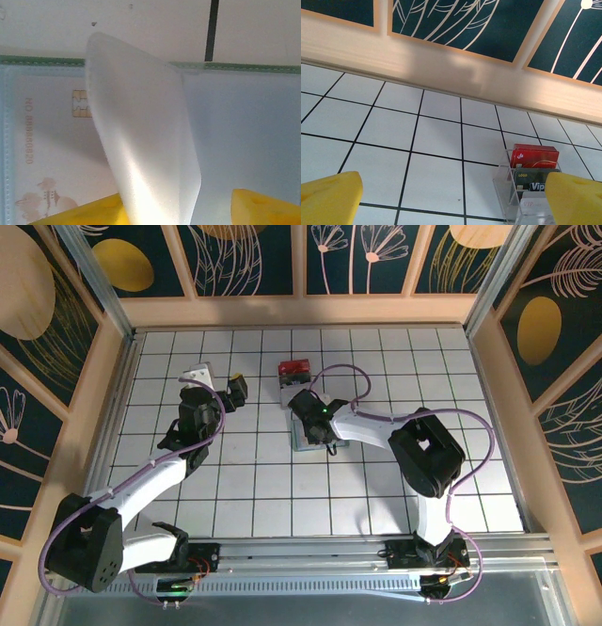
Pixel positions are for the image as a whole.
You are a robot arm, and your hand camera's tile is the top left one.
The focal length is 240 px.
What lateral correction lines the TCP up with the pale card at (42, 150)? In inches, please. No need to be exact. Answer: Left 2 inches
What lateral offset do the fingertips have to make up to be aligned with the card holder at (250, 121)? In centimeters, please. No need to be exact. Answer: Right 3 centimeters
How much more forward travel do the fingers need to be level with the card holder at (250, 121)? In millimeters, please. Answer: 30 millimeters
